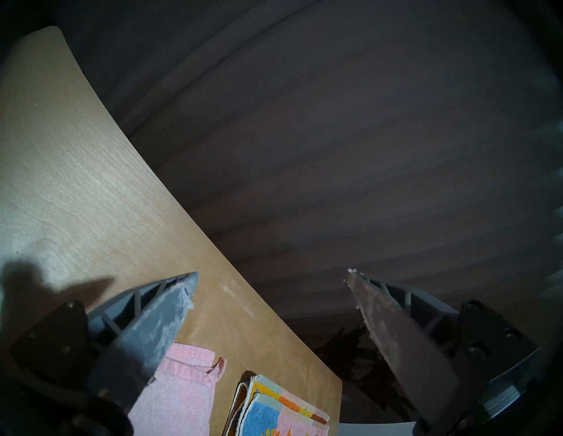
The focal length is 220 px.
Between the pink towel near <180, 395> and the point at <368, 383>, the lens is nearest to the pink towel near <180, 395>.
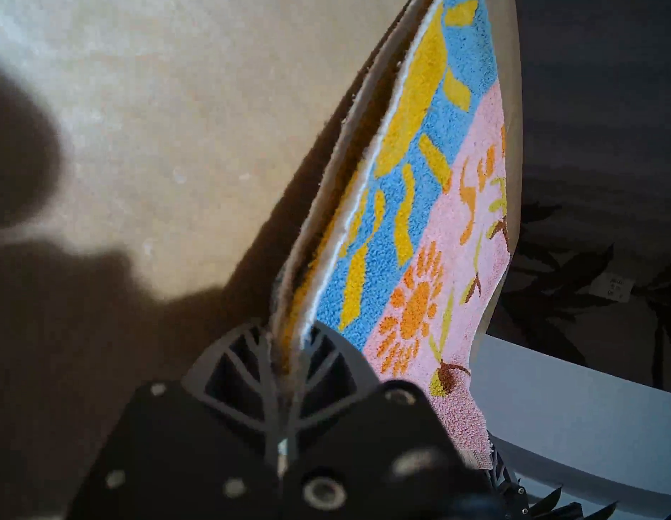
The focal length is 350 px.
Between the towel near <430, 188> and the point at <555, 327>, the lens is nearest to the towel near <430, 188>.
